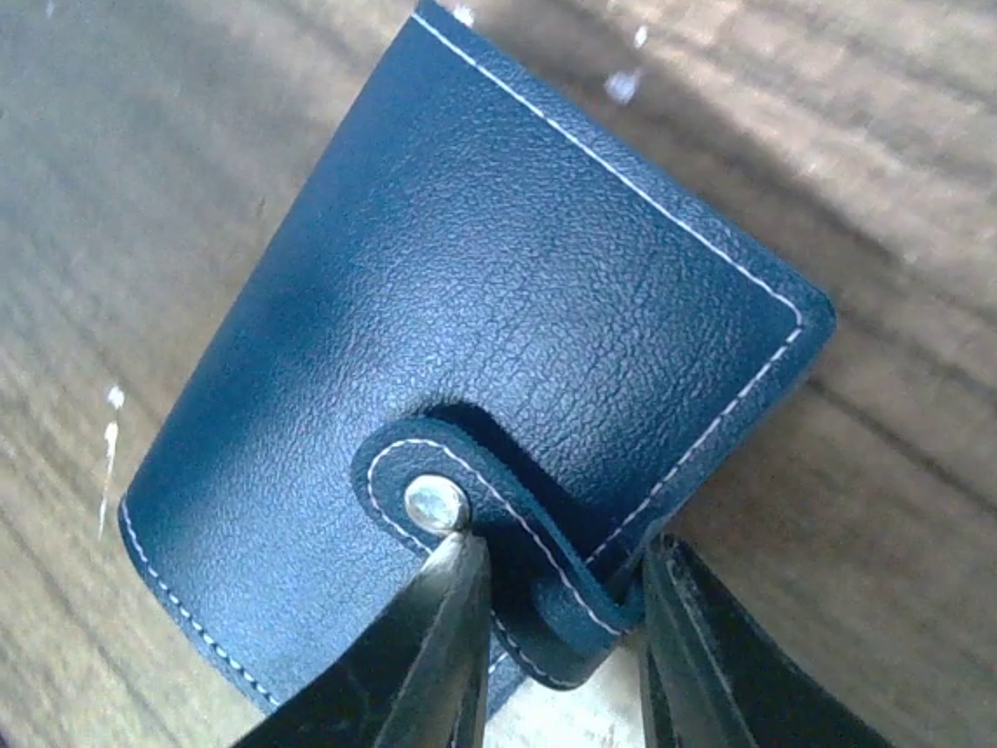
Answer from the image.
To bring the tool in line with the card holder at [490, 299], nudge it left.
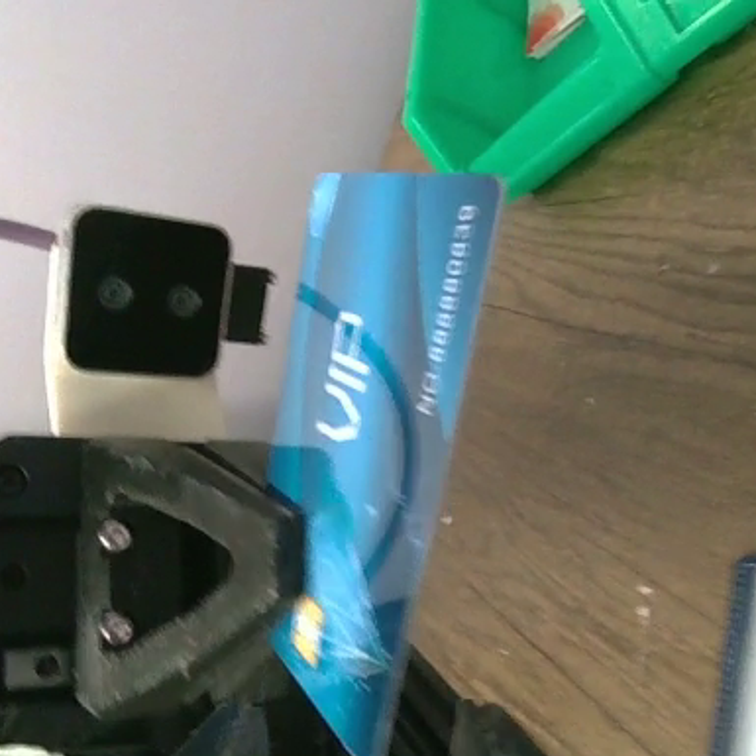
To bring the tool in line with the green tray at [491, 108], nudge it right.
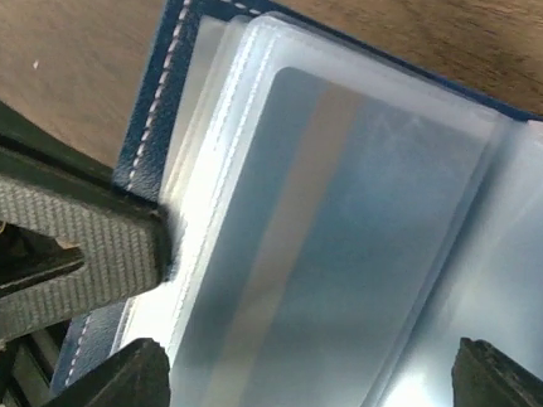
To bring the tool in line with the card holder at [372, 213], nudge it right.
